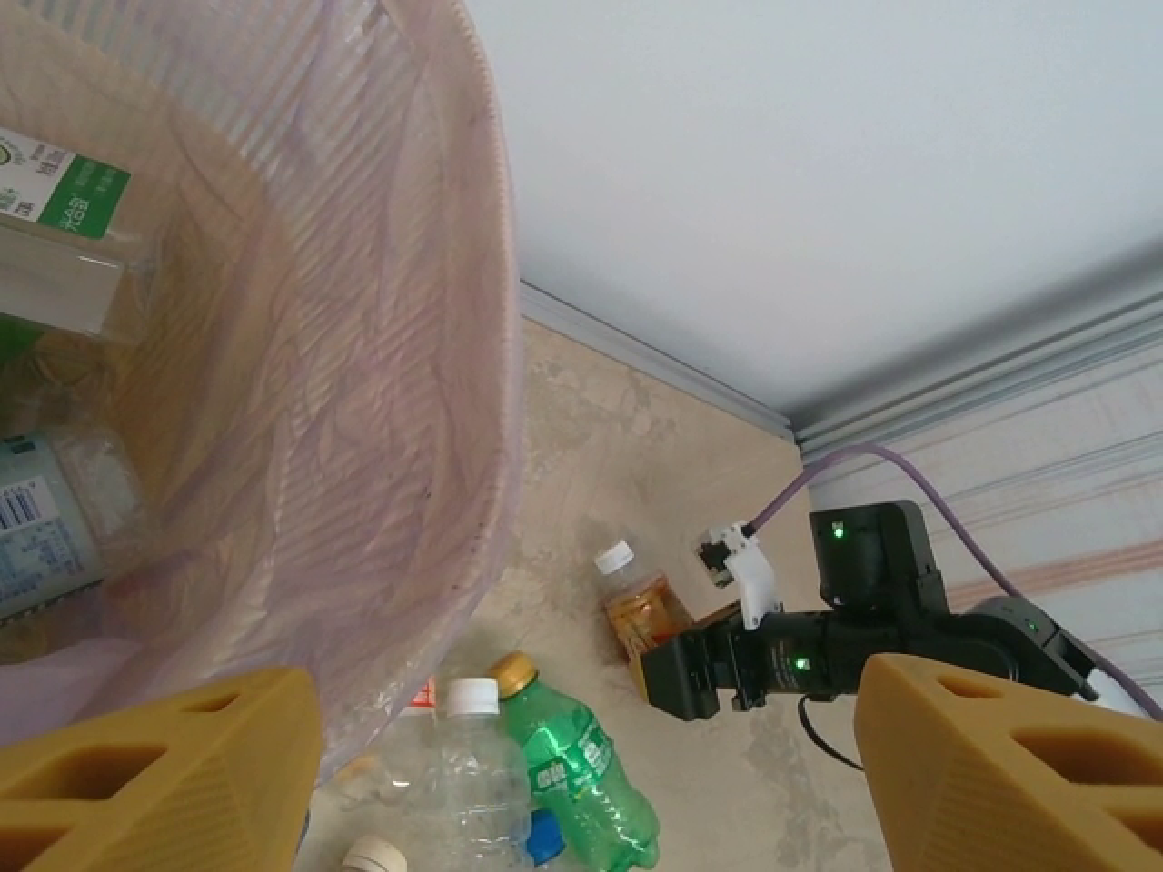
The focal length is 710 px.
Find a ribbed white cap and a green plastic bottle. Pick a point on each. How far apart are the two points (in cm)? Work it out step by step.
Ribbed white cap: pixel (469, 694), depth ≈ 41.7 cm
Green plastic bottle: pixel (578, 782), depth ≈ 43.2 cm
Gap across the image ≈ 8.8 cm
Depth gap = 43.2 − 41.7 = 1.5 cm
Total distance = √(gap across the image² + depth gap²) = √(8.8² + 1.5²) = 8.9 cm
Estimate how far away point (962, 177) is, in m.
0.672
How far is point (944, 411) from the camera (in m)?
0.897
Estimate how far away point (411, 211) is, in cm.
19.7
